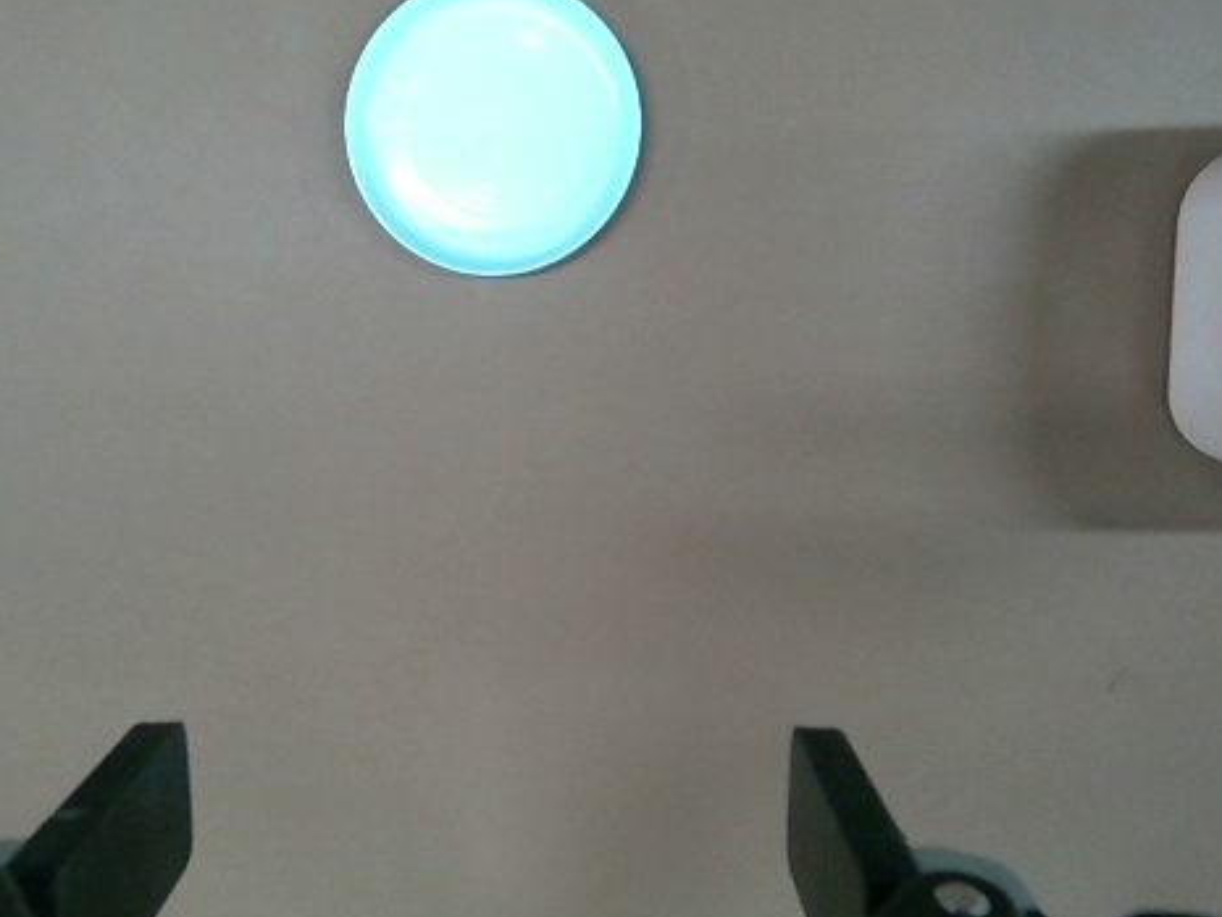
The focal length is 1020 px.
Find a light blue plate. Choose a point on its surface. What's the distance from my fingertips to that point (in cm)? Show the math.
Where the fingertips would meet: at (488, 785), depth ~ 16.4 cm
Light blue plate: at (495, 111), depth ~ 64.6 cm
Ahead = object depth - fingertip depth = 64.6 - 16.4 = 48.2 cm
Right of the fingertips ~ -2.6 cm
Down from the fingertips ~ -24.5 cm
Distance = sqrt(ahead**2 + right**2 + down**2) = sqrt(48.2**2 + (-2.6)**2 + (-24.5)**2) = 54.1 cm
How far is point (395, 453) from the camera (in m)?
0.681
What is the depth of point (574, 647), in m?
0.691
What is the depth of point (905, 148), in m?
0.646
